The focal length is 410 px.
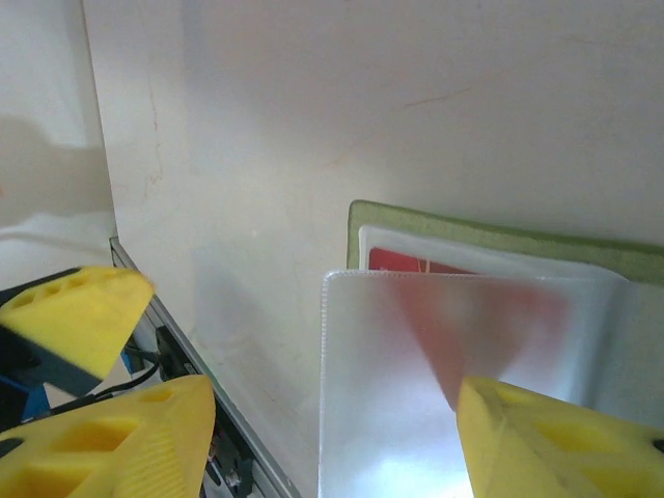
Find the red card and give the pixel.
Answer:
(399,261)

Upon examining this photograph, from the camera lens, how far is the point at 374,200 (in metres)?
0.15

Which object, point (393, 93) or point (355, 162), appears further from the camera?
point (355, 162)

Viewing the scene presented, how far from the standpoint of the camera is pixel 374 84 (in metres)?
0.14

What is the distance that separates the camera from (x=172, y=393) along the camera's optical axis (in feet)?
0.26

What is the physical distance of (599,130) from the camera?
9.2cm

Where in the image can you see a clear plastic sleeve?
[415, 394]

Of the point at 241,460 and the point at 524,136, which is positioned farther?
the point at 241,460

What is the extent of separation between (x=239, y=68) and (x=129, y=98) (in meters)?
0.22

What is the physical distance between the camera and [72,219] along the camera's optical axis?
545 mm

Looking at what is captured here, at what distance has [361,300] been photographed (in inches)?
4.17

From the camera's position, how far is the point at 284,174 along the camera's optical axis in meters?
0.20

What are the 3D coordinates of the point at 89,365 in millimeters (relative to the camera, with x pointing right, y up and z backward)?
(-119, -58, -200)

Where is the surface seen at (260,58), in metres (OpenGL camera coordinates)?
(-0.033, 0.090, -0.191)

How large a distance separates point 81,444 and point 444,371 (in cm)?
8.6

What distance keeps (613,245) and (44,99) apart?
1.914ft

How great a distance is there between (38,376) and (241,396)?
0.490 ft

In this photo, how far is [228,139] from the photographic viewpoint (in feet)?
0.77
